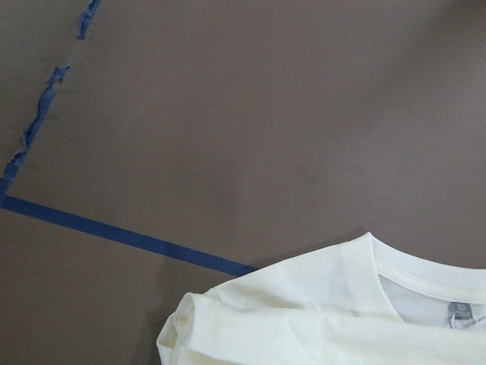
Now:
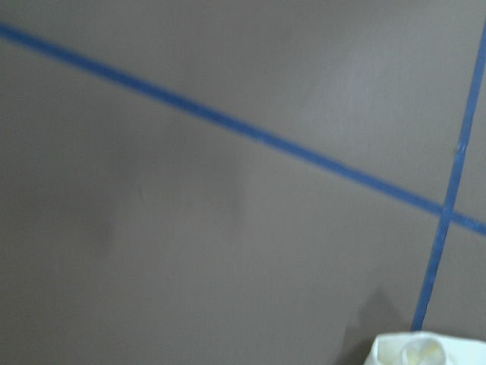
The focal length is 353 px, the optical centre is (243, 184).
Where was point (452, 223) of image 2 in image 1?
out of view
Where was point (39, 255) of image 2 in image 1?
out of view
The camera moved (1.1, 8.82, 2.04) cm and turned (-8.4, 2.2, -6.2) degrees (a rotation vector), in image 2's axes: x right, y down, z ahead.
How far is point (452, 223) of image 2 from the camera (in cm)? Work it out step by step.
Match in image 1: out of view, so can't triangulate
Depth: about 29.7 cm
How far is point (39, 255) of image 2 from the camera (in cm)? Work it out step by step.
Match in image 1: out of view, so can't triangulate
Depth: about 22.7 cm
